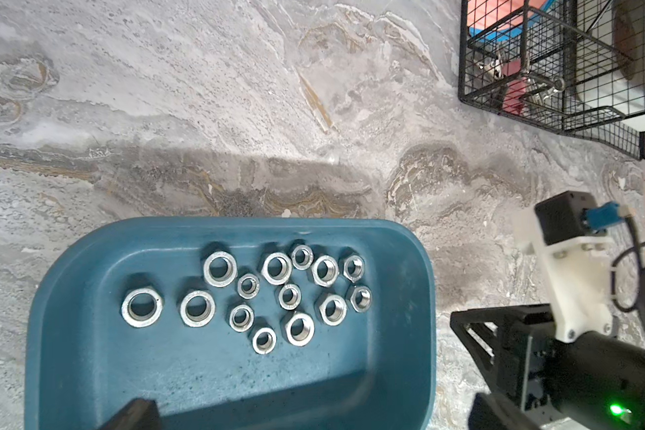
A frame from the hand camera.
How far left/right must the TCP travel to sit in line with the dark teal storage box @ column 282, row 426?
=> left by 2.5 centimetres
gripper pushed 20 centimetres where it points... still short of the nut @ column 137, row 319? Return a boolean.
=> false
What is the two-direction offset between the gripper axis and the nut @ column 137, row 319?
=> left by 11.4 centimetres / down by 6.3 centimetres
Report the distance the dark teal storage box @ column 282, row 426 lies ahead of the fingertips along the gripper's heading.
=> 9.8 centimetres
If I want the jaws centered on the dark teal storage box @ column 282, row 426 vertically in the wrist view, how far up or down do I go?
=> down by 16.1 centimetres
